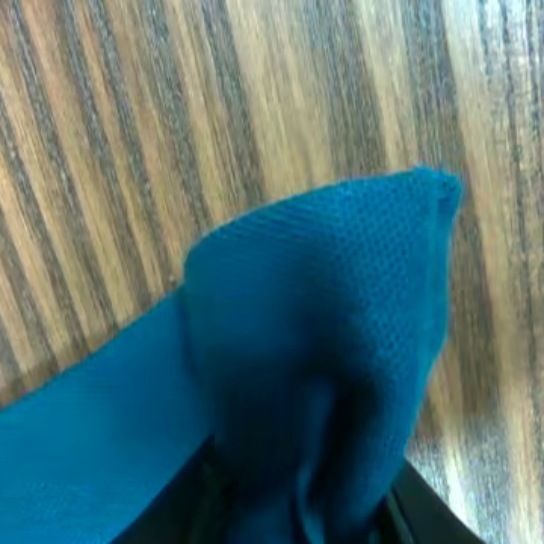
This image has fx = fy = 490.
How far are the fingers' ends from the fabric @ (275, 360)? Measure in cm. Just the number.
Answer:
2.5
